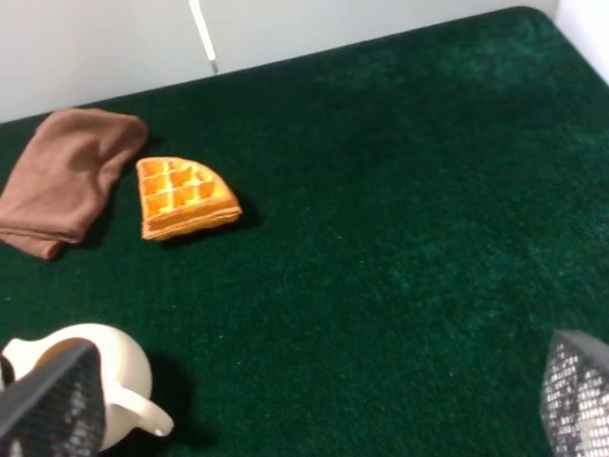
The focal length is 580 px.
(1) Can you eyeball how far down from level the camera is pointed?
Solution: Roughly 51 deg.
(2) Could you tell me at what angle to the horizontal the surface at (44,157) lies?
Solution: Roughly 12 deg.
